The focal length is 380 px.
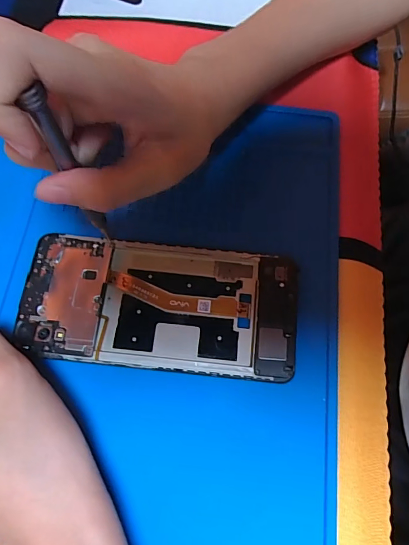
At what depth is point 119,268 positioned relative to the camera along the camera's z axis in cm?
22.1

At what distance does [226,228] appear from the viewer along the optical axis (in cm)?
23.5

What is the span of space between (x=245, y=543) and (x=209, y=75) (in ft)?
0.779

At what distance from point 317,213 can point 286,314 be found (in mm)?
70

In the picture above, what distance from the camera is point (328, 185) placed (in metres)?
0.245

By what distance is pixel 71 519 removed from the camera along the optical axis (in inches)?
5.61

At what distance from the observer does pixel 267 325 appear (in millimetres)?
207

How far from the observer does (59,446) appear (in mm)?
154

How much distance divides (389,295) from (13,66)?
339 millimetres

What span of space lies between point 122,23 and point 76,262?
200mm

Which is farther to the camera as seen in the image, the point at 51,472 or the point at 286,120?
the point at 286,120

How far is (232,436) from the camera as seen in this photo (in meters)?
0.202

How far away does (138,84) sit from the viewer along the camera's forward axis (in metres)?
0.146

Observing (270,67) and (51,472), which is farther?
(270,67)

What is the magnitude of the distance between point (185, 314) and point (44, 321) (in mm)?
76

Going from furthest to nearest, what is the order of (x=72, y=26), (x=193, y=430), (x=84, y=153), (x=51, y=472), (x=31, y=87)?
(x=72, y=26) → (x=193, y=430) → (x=84, y=153) → (x=51, y=472) → (x=31, y=87)

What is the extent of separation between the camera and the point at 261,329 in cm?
20.6

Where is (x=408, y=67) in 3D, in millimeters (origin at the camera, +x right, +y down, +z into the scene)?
(392, -393, 737)

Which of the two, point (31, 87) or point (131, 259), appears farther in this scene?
point (131, 259)

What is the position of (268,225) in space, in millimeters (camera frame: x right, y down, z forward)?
(39, -28, 234)

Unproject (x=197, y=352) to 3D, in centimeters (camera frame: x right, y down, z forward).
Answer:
(-0.4, 4.3, 20.6)

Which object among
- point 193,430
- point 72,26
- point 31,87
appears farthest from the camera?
point 72,26

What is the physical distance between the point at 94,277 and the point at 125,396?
0.068 meters
